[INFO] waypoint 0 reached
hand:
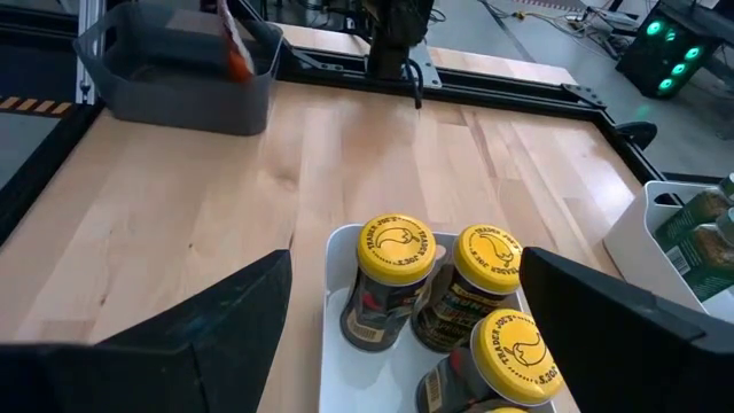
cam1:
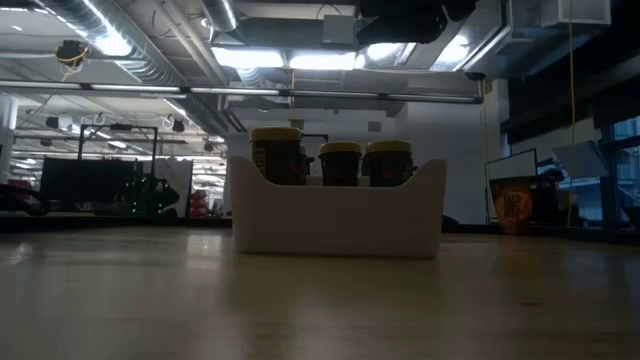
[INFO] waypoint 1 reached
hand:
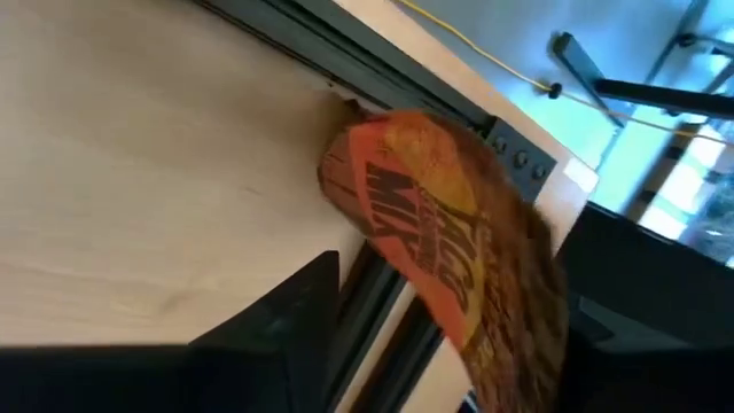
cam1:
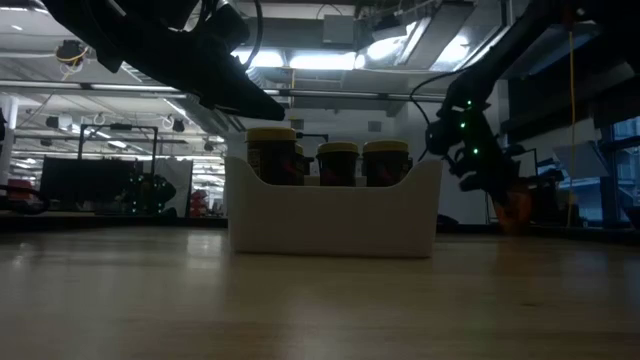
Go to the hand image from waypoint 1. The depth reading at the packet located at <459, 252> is 99 mm.
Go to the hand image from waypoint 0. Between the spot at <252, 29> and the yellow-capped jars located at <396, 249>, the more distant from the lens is the spot at <252, 29>.
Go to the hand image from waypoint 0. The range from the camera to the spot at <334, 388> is 273 mm.
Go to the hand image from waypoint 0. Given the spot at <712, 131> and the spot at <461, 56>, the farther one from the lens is the spot at <712, 131>.
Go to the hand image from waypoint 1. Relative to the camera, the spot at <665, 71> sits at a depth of 1948 mm.
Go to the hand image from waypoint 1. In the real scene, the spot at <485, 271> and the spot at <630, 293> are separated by 1274 mm, point to point.
